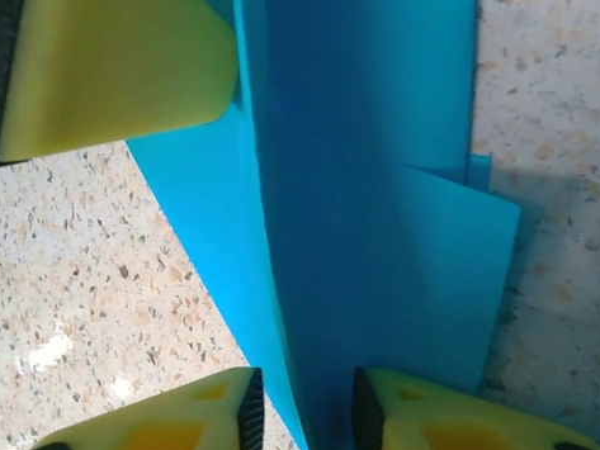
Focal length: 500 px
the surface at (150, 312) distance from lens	0.132 metres
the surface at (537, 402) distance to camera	0.080 metres
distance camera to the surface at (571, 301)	0.076 metres
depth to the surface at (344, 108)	0.094 metres
